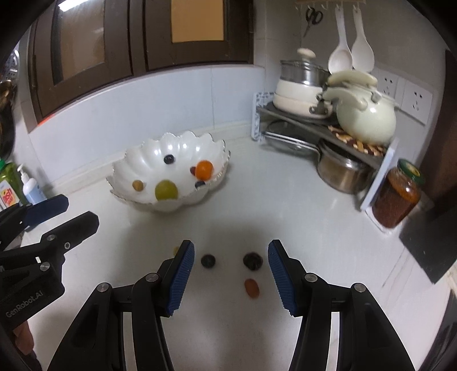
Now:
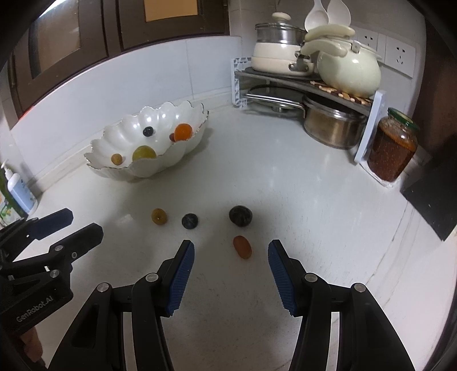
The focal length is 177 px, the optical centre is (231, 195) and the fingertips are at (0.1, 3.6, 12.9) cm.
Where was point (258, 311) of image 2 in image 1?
[259, 340]
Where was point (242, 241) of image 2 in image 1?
[252, 283]
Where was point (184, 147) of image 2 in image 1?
[206, 189]
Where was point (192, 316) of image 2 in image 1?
[203, 340]
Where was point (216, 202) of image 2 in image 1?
[232, 244]
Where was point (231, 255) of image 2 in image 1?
[242, 295]
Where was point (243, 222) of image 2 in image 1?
[255, 267]
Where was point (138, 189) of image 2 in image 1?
[158, 221]
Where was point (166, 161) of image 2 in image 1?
[189, 200]
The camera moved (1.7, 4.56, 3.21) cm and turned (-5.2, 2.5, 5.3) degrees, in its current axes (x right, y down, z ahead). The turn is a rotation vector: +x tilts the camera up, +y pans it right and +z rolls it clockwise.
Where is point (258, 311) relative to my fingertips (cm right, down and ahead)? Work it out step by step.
Same point in image 1: (259, 340)
Lens distortion: too large to triangulate
Depth ≈ 15.7 cm
Right of the camera ≈ 2.9 cm
Down from the camera ≈ 12.3 cm
From the fingertips = (right, down, depth) - fingertips = (2.9, 12.3, 15.7) - (0.1, 3.6, 12.9) = (2.8, 8.7, 2.8) cm
Would closing now pinch that exact spot? no
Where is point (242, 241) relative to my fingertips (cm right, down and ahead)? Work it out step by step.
Same point in image 1: (252, 283)
Lens distortion: too large to triangulate
Depth ≈ 20.2 cm
Right of the camera ≈ 1.4 cm
Down from the camera ≈ 5.3 cm
From the fingertips = (right, down, depth) - fingertips = (1.4, 5.3, 20.2) - (0.1, 3.6, 12.9) = (1.3, 1.7, 7.3) cm
Would closing now pinch that exact spot? no
